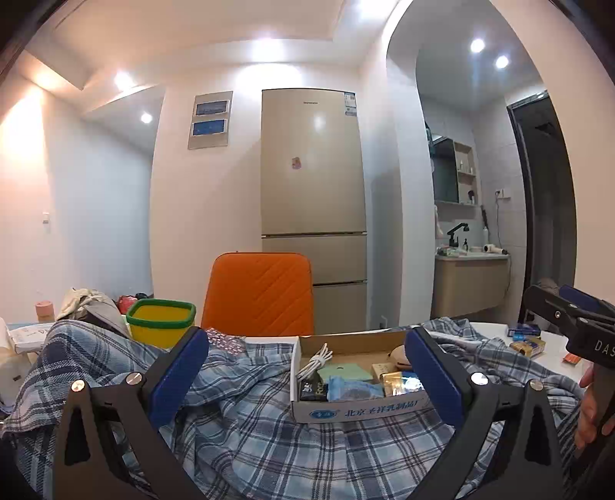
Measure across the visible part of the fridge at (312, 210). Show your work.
Actual span ≈ 51.8 cm
Opposite edges: (261, 212), (365, 209)
Span in pixels = sqrt((365 - 261)^2 + (212 - 209)^2) = 104 px
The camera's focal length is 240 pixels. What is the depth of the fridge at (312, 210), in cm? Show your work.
Distance = focal length * actual span / span in pixels = 240 * 51.8 / 104 = 119.5 cm
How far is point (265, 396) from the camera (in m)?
0.292
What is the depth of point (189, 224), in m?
1.554
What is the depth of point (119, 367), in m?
0.141
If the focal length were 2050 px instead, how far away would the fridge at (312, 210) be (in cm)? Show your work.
Distance = focal length * actual span / span in pixels = 2050 * 51.8 / 104 = 1021.1 cm
